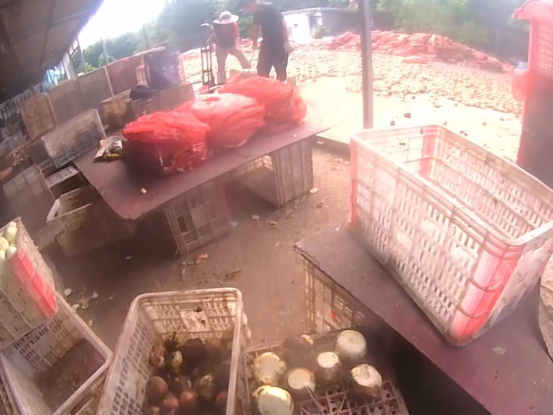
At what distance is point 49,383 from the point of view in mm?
841

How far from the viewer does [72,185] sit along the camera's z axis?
5.369 feet

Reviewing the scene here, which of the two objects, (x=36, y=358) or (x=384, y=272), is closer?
(x=384, y=272)

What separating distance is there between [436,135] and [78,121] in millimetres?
1952

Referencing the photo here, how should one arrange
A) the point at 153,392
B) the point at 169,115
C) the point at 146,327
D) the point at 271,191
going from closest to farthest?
the point at 153,392 < the point at 146,327 < the point at 169,115 < the point at 271,191

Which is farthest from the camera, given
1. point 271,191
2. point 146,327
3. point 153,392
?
point 271,191

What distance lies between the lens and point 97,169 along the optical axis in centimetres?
141.9

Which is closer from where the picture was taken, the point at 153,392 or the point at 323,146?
the point at 153,392

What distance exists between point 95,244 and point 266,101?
1.006 m

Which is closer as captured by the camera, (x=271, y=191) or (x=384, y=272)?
(x=384, y=272)

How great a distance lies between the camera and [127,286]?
1175 millimetres

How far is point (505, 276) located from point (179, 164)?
1.093 meters

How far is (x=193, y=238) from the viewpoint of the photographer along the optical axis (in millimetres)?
1220

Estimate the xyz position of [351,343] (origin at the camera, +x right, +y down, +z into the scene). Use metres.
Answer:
(0.147, 0.258, 0.568)

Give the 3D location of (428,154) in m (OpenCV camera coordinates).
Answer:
(0.384, -0.149, 0.754)

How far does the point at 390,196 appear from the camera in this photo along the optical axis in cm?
60.8

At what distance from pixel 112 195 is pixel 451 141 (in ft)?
3.791

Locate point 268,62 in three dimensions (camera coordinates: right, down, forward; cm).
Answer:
(-5.0, -110.8, 226.9)

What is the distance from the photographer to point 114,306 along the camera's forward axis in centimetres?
109.5

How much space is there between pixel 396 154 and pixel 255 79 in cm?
96.4

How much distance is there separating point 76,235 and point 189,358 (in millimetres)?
942

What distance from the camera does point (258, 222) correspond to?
1.300 meters

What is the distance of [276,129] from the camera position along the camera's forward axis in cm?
132.8
